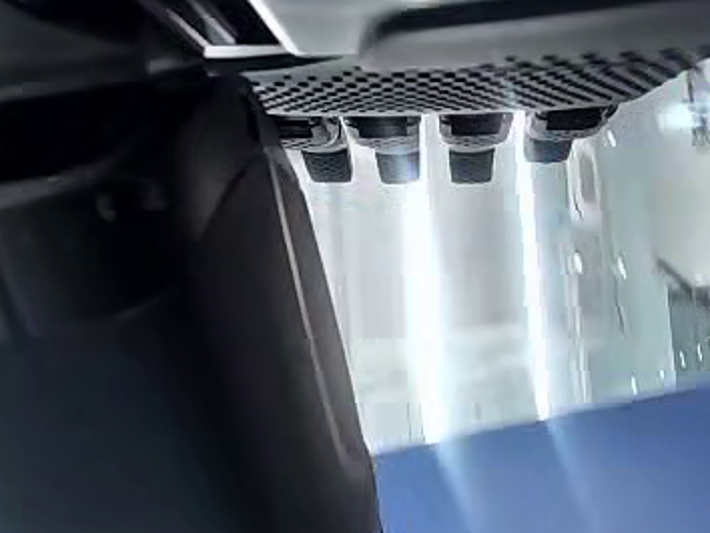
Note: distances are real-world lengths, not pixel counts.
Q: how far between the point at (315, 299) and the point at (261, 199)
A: 1.7 centimetres
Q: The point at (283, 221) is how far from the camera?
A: 6.9 centimetres
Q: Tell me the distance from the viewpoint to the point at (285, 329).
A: 6.6 centimetres
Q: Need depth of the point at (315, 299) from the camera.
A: 7.6 centimetres
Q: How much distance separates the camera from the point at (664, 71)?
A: 6.4 centimetres
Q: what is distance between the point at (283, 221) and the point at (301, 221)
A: 0.9 centimetres
